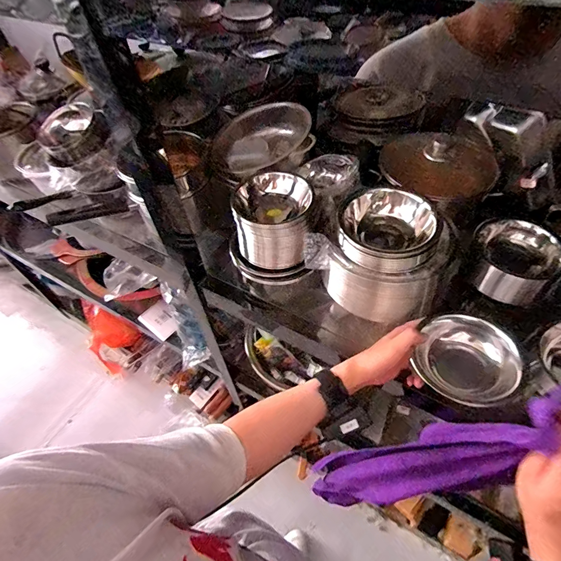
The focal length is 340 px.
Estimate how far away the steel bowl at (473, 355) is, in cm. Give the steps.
Edge pixels: (409, 361), (522, 361)
Actual span ~ 14.7 cm
Span in pixels = 522 - 409 = 113 px
Distance = focal length * actual span / span in pixels = 340 * 14.7 / 113 = 44.2 cm
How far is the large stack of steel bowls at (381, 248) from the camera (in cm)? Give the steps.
Edge pixels: (388, 187), (388, 325)
Actual span ~ 21.2 cm
Span in pixels = 325 - 187 = 138 px
Distance = focal length * actual span / span in pixels = 340 * 21.2 / 138 = 52.2 cm
